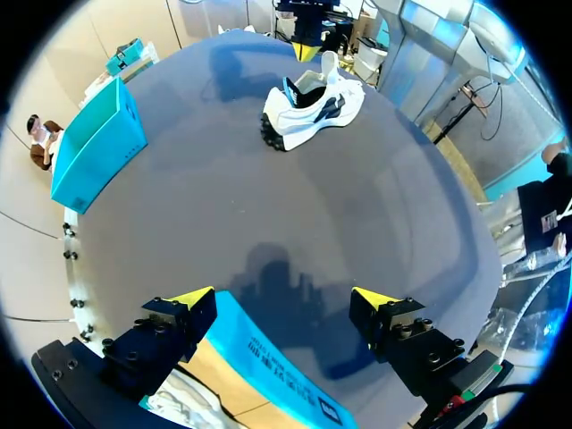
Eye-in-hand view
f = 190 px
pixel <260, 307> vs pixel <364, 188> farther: pixel <364, 188>
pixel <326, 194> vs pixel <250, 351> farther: pixel <326, 194>
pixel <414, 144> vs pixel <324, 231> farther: pixel <414, 144>
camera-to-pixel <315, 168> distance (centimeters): 35.0
